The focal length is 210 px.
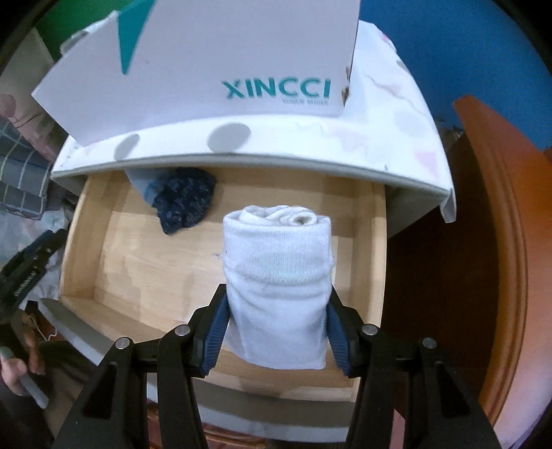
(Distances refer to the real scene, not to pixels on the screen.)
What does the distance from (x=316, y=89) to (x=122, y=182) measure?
0.371 metres

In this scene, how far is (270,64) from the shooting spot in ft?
0.338

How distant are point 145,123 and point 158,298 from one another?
223mm

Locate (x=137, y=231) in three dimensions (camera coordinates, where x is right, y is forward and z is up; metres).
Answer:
(-0.212, 0.290, 0.002)

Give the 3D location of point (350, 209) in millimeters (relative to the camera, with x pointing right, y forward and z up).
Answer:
(100, 265, 30)

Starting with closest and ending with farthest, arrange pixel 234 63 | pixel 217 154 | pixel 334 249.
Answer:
pixel 234 63
pixel 217 154
pixel 334 249

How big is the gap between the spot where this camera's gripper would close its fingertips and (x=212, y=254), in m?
0.162

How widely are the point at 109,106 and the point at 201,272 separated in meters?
0.223

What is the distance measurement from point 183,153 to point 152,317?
23.3 cm

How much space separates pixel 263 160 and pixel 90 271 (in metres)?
0.347

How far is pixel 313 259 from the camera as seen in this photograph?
91 mm

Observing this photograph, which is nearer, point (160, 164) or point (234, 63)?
point (234, 63)

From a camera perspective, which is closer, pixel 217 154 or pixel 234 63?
pixel 234 63

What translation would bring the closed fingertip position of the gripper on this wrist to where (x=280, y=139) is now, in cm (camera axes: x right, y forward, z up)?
(0.4, 1.0, 10.1)

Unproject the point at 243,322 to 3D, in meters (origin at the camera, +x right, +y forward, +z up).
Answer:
(-0.015, 0.101, -0.045)

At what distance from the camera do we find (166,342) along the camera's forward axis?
2.66 inches

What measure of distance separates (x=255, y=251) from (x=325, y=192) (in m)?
0.210

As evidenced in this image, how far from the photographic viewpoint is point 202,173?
0.918 ft

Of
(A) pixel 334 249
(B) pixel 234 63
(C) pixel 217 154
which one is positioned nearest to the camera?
(B) pixel 234 63

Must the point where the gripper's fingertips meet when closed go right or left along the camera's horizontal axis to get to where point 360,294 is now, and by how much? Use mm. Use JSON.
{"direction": "right", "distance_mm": 87}

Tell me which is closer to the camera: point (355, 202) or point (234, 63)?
point (234, 63)

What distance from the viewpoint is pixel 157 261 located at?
0.274m

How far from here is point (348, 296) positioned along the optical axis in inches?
9.15

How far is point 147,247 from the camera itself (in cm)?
28.1

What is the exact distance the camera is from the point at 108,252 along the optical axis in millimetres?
286

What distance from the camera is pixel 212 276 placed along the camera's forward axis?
262 mm

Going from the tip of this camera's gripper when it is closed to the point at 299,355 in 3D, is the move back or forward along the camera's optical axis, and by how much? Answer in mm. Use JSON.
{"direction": "back", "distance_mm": 28}
